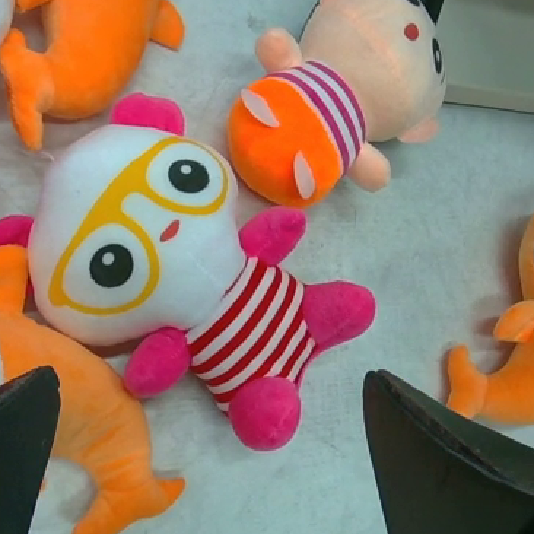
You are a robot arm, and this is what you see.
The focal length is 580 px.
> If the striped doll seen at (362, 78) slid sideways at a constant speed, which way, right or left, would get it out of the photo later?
Left.
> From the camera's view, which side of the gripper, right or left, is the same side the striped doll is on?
Right.
